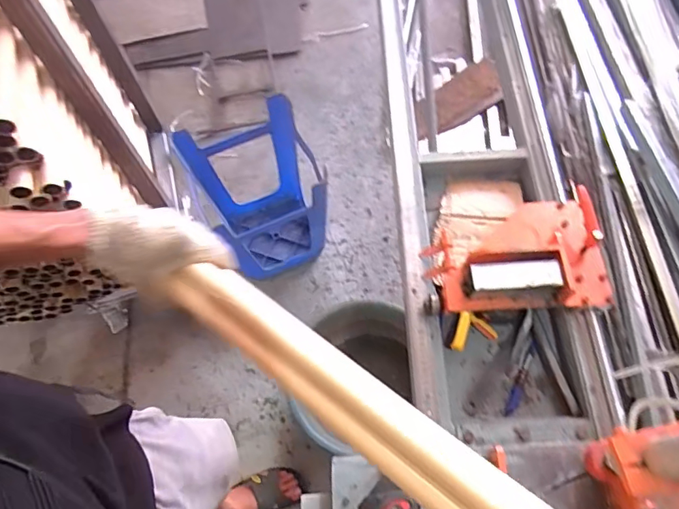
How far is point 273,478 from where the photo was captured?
4.070 feet

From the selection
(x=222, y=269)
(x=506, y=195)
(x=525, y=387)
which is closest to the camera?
(x=222, y=269)

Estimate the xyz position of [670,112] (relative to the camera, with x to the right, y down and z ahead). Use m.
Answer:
(1.018, -0.437, 1.507)

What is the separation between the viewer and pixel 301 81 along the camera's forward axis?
72.25 inches

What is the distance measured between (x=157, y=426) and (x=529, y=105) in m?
0.846

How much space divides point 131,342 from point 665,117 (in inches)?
68.92

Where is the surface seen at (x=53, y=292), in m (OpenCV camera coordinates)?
(-0.546, 0.073, 0.936)

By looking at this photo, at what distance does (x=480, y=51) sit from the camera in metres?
1.776

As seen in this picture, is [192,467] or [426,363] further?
[426,363]

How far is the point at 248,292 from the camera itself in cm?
55.9

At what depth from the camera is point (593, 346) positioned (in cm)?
74.3

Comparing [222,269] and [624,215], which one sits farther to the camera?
[624,215]

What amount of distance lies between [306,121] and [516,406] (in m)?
1.282

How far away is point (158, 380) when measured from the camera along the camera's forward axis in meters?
1.370

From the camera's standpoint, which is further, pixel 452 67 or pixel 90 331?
pixel 452 67

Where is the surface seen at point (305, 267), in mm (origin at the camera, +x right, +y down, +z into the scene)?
(-105, 40, 1531)

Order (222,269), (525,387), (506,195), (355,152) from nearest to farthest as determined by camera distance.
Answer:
(222,269) < (525,387) < (506,195) < (355,152)

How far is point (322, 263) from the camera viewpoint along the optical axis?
152.9cm

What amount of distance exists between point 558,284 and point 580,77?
1278mm

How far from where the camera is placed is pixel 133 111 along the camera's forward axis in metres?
1.207

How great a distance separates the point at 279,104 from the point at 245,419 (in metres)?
0.864

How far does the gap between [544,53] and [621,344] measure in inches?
41.56

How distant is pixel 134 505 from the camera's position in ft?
1.656
